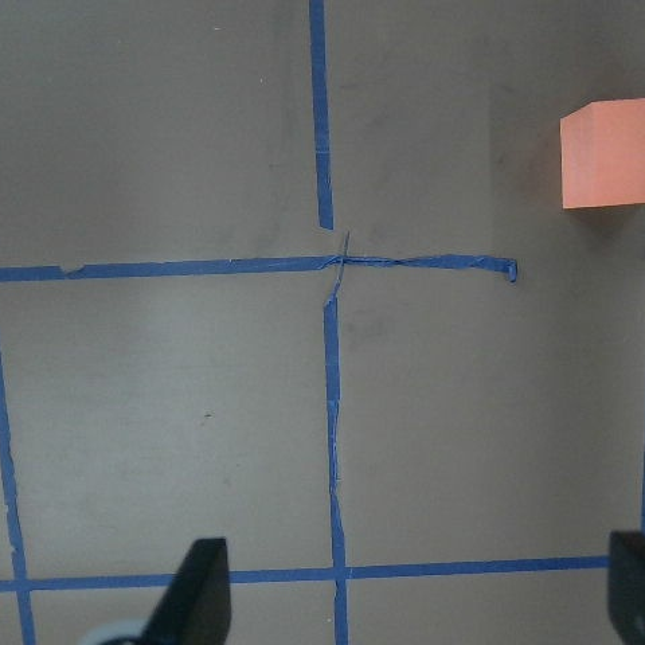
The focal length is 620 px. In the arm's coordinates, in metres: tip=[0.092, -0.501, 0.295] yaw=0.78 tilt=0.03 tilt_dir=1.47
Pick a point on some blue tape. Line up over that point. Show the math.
Blue tape: pixel (316, 50)
Where the gripper would land: (378, 370)
Error right in the picture: about -0.038 m
Error up in the picture: about 0.222 m
Picture right, in the arm's axes = (cos(yaw), sin(yaw)) = (cos(0.78), sin(0.78)) = (0.711, 0.703)
Picture up, in the arm's axes = (-sin(yaw), cos(yaw)) = (-0.703, 0.711)
Move = error right * picture right + error up * picture up = -0.038 * (0.711, 0.703) + 0.222 * (-0.703, 0.711) = (-0.183, 0.131) m
Goal = tip + move = (0.092, -0.501) + (-0.183, 0.131) = (-0.091, -0.370) m
Length of the move = sqrt((-0.183)^2 + 0.131^2) = 0.225 m
Already lined up (within 0.02 m)? 0.225 >= 0.02, so no
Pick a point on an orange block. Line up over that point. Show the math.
Orange block: pixel (624, 147)
Where the gripper would land: (378, 370)
Error right in the picture: about 0.150 m
Error up in the picture: about 0.144 m
Picture right, in the arm's axes = (cos(yaw), sin(yaw)) = (cos(0.78), sin(0.78)) = (0.711, 0.703)
Picture up, in the arm's axes = (-sin(yaw), cos(yaw)) = (-0.703, 0.711)
Move = error right * picture right + error up * picture up = 0.150 * (0.711, 0.703) + 0.144 * (-0.703, 0.711) = (0.005, 0.208) m
Goal = tip + move = (0.092, -0.501) + (0.005, 0.208) = (0.097, -0.293) m
Length of the move = sqrt(0.005^2 + 0.208^2) = 0.208 m
Already lined up (within 0.02 m)? 0.208 >= 0.02, so no
